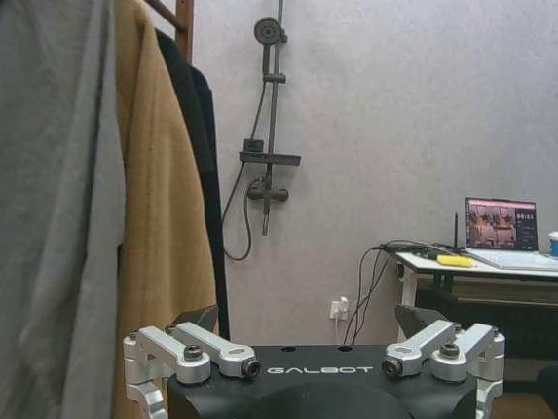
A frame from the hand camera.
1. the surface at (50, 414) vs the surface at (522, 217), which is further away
The surface at (522, 217).
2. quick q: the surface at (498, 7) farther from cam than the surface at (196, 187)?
Yes.
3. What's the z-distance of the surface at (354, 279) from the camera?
Around 189 cm.
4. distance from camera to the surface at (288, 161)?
Around 173 cm.
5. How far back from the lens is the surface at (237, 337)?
Around 190 cm.
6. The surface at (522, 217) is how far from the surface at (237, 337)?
Around 145 cm.
